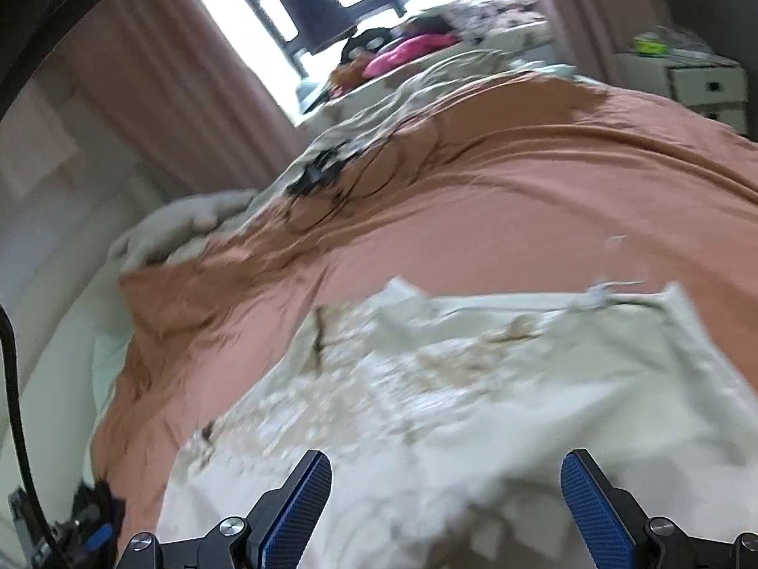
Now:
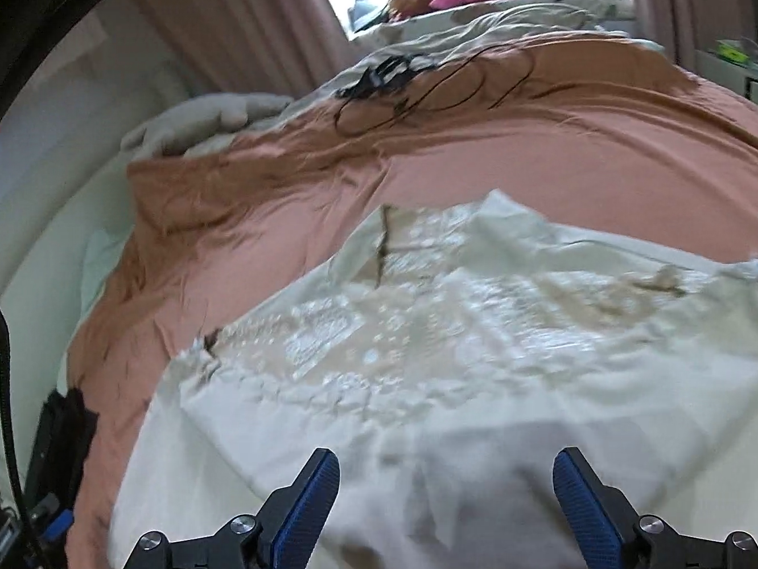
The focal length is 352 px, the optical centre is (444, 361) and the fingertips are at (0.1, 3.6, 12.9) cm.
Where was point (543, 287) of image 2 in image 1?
[421, 359]
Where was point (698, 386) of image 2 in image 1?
[526, 424]
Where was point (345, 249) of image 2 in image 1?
[292, 348]
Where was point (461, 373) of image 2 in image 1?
[358, 439]
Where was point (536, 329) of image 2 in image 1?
[419, 394]
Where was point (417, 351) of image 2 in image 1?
[340, 424]
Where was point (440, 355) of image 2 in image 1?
[351, 426]
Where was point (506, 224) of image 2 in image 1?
[399, 310]
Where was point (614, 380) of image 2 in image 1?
[454, 430]
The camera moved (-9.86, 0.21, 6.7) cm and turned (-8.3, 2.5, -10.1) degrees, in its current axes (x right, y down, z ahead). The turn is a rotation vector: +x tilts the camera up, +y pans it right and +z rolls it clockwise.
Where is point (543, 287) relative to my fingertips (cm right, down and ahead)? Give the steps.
In image 1: (421, 359)
Lens distortion: small
Corrected for the turn = (421, 359) rotated by (8.3, -2.5, 10.1) degrees = (410, 302)
Disparity in x = 410 − 543 = -133 px
Pixels from centre = 410 − 444 = -34 px
Depth = (focal length × move right − pixels from centre × move ahead) ÷ disparity = (352 × (-9.86) − (-34) × 6.7) ÷ (-133) = (-3470.72 − (-227.8)) ÷ (-133) = -3242.92 ÷ (-133) = 24.4 cm
Right of the camera ≈ 7.2 cm
Down from the camera ≈ -5.4 cm
Offset = (right, down, depth) − fingertips = (7.2, -5.4, 24.4) − (0.1, 3.6, 12.9) = (7.1, -9.0, 11.5) cm
Would closing now pinch that exact spot? no
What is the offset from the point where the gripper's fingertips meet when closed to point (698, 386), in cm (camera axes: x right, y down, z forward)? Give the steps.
In image 1: (526, 424)
Lens distortion: too large to triangulate
Depth by eye ≈ 17.3 cm
Right of the camera ≈ 15.5 cm
Down from the camera ≈ 1.5 cm
Offset = (right, down, depth) − fingertips = (15.5, 1.5, 17.3) − (0.1, 3.6, 12.9) = (15.4, -2.1, 4.4) cm
Would closing now pinch that exact spot? no
